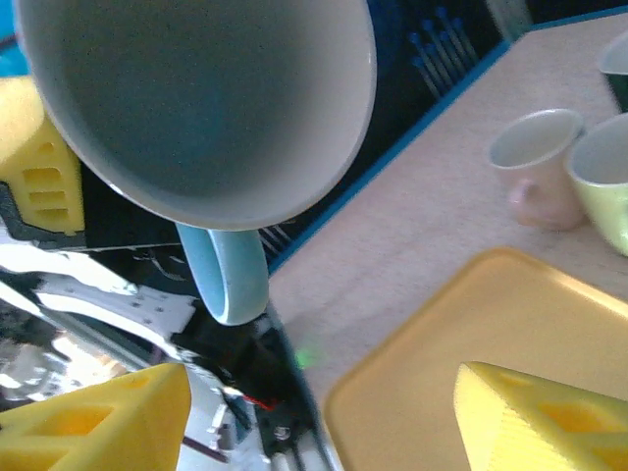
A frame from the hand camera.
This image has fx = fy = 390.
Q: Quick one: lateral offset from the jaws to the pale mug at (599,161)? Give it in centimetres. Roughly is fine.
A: right: 23 centimetres
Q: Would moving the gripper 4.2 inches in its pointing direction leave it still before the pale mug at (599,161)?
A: yes
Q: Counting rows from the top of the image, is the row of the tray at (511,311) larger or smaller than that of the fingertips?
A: smaller
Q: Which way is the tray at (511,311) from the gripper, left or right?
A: right
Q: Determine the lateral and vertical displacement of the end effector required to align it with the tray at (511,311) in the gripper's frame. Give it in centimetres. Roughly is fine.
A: right: 18 centimetres; down: 15 centimetres
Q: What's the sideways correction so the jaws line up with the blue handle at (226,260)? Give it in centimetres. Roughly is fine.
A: left: 3 centimetres
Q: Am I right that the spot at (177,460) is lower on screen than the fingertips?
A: yes
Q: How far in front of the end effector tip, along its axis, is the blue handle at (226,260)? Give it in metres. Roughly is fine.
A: 0.03 metres
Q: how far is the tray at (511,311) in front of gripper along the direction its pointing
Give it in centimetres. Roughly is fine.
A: 22 centimetres
